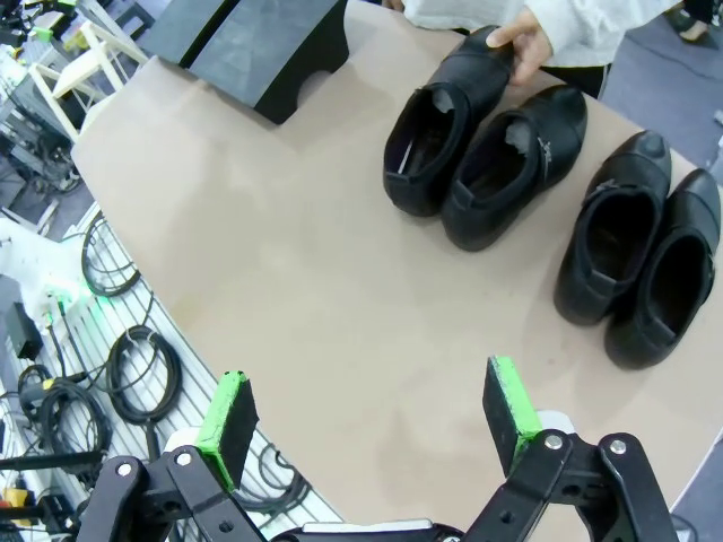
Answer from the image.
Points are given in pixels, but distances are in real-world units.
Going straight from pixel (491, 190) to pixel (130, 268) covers 70.4 centimeters.
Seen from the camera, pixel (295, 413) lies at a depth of 43.2 centimeters.
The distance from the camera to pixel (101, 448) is 62.5 centimeters.
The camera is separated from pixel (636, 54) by 141.6 centimeters.
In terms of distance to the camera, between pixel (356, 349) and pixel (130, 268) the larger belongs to pixel (130, 268).
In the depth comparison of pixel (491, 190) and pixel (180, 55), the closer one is pixel (491, 190).
